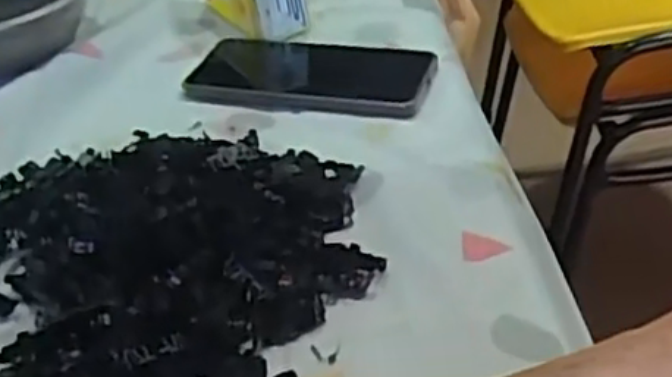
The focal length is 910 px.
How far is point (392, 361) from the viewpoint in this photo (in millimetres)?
401

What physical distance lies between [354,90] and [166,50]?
143mm

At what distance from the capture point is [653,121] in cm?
108.0

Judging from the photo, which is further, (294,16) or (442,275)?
(294,16)

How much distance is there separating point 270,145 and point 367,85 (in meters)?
0.15

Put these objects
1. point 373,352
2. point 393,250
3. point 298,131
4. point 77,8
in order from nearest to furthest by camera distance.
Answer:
point 373,352 → point 393,250 → point 298,131 → point 77,8

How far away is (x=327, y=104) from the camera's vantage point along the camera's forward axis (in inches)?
22.89

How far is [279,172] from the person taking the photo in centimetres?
49.6

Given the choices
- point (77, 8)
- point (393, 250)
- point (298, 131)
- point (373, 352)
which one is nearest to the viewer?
point (373, 352)

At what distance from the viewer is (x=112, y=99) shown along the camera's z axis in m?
0.61

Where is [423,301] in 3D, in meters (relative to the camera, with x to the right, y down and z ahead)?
(0.041, 0.053, 0.430)

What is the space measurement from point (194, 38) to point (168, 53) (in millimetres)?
39

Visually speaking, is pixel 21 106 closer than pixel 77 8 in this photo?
Yes

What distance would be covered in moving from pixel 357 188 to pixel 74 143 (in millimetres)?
195

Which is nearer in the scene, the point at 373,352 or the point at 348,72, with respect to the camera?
the point at 373,352

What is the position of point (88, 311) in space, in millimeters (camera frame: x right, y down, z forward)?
(-115, 57, 417)

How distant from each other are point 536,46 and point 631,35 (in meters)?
0.23

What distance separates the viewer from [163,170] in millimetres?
499

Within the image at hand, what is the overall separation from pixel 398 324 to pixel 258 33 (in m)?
0.34

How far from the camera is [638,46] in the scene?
3.378ft

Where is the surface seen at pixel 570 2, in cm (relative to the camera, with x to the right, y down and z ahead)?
(31.4, -25.1, 122.9)

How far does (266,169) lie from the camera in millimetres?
496

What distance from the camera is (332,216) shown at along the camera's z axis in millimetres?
494
